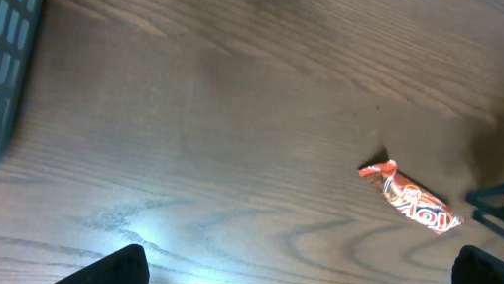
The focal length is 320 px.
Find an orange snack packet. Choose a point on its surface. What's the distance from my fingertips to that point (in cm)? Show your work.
Where the fingertips would meet: at (295, 263), depth: about 9.5 cm
Orange snack packet: at (425, 209), depth: about 46.4 cm
Ahead = object depth - fingertip depth = 46.4 - 9.5 = 36.9 cm
Right of the fingertips: about 18.4 cm
Down from the fingertips: about 5.2 cm
Straight-line distance = sqrt(ahead^2 + right^2 + down^2) = sqrt(36.9^2 + 18.4^2 + 5.2^2) = 41.6 cm
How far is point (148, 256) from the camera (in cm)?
37.1
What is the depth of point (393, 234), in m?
0.475
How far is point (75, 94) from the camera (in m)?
0.347
